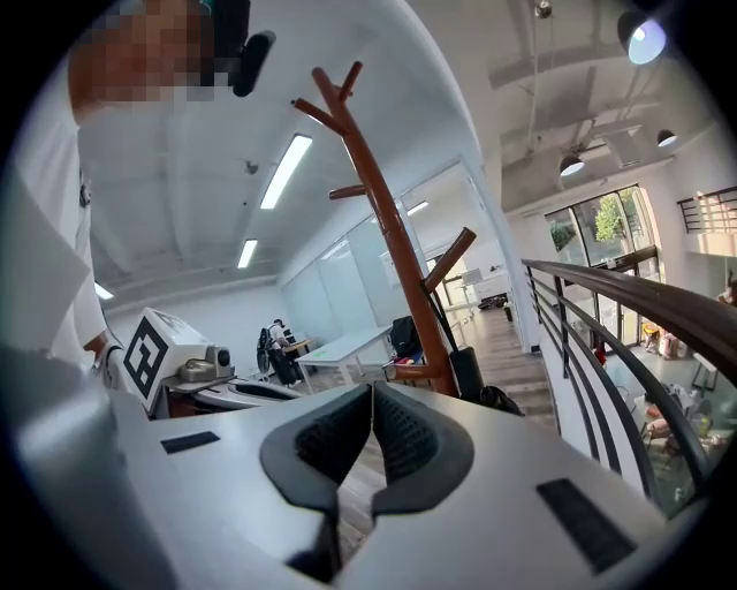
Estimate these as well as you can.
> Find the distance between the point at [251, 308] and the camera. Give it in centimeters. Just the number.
468.0
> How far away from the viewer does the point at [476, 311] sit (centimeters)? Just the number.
435.3
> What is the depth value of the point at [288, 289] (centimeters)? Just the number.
507.8
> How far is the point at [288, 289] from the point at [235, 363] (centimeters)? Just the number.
262.6
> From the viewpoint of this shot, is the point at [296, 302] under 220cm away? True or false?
false
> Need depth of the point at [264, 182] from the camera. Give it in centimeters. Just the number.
262.9
